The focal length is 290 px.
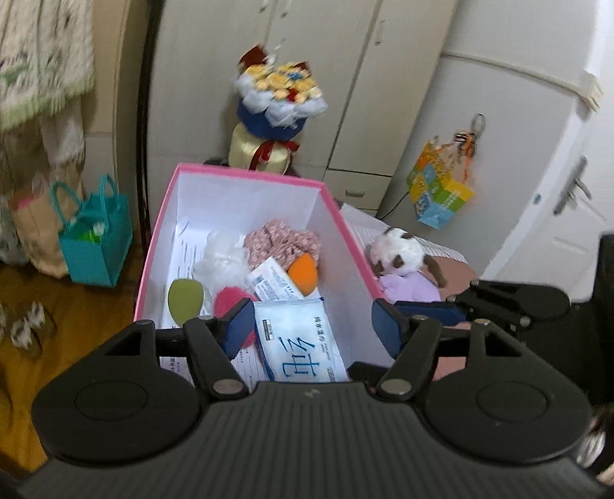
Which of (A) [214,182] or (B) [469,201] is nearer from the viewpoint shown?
(A) [214,182]

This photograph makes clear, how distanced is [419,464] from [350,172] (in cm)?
120.0

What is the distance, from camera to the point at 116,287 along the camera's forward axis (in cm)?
95.1

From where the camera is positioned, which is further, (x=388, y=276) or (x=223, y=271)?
(x=388, y=276)

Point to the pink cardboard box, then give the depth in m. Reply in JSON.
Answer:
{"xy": [246, 174], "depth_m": 0.358}

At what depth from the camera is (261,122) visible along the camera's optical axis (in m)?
0.691

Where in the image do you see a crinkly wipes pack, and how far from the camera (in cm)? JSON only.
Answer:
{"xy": [297, 340], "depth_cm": 26.5}

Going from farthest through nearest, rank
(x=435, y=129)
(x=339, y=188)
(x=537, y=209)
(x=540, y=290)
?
(x=339, y=188) > (x=435, y=129) > (x=537, y=209) > (x=540, y=290)

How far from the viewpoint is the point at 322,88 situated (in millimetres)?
913

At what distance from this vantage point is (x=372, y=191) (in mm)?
1295

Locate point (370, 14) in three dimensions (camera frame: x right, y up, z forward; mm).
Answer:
(213, 779, 759)

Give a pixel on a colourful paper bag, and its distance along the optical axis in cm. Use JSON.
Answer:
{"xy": [438, 196], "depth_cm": 84.1}

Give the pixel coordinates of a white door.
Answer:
(575,233)

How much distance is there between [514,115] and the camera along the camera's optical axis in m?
0.662

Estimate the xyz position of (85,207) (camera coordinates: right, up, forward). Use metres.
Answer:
(-0.786, 0.102, 0.771)

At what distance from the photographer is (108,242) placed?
72.2 cm

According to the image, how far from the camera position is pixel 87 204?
0.783m

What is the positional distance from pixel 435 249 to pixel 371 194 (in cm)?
75.9

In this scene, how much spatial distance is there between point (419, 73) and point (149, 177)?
112.1 centimetres

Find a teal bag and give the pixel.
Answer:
[96, 238]

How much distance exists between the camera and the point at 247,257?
1.144 feet

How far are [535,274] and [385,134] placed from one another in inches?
33.24

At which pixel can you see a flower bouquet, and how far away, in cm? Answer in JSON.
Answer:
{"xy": [274, 111], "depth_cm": 65.2}
